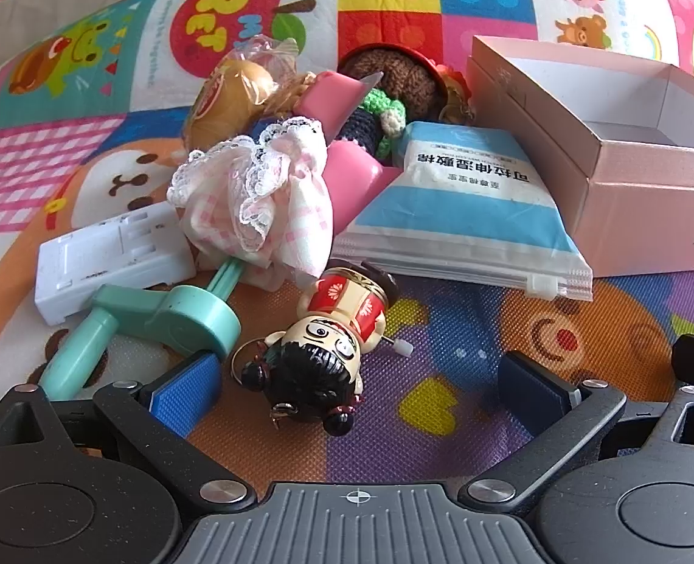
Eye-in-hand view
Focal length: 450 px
What's farther from the viewpoint: the pouch at [468, 207] or the point at [173, 479]?
the pouch at [468, 207]
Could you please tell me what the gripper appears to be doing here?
It seems to be approaching a pile of small items, perhaps to pick one up and tidy it away.
Camera-to-doll at [322, 350] range?
about 12.6 cm
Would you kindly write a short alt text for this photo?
A robot gripper faces an assortment of small household items on a colorful cartoon-print fabric.
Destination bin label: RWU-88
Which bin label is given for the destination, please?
RWU-88
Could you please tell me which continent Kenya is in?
Kenya is in Africa.
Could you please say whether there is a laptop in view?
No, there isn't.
